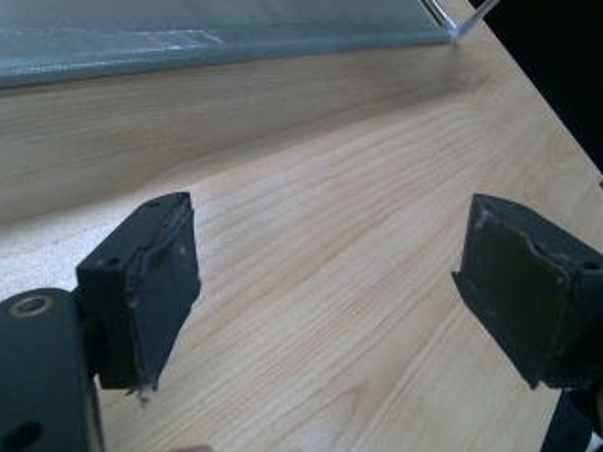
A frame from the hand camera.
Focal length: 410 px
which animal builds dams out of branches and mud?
beavers build dams out of branches and mud.
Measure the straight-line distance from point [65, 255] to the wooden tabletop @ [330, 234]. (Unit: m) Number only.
0.122
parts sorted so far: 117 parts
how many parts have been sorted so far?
117 parts have been sorted so far.
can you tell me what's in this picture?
two dark gripper fingers are open above a light wood-grain surface, with a greyish see-through object along the top edge.
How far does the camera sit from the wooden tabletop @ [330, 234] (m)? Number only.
0.216
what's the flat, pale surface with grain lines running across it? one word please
table
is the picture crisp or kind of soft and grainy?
it's a bit soft and grainy.
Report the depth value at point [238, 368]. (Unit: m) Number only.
0.159
